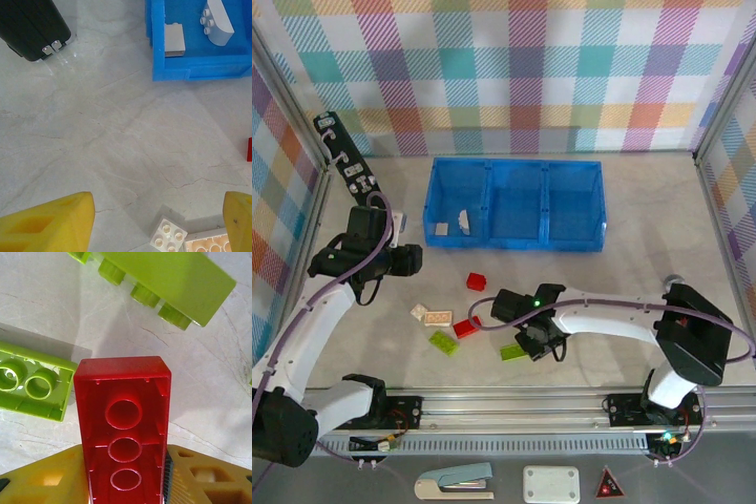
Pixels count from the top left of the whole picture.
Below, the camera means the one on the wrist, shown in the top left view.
> What vertical jog, in the gripper's own frame, puts the fingertips in line with the white lego seen at (168, 235), in inches? Digits only. Positive means up.
-6
> Relative to the gripper, is the white lego seen at (168, 235) on the left?
no
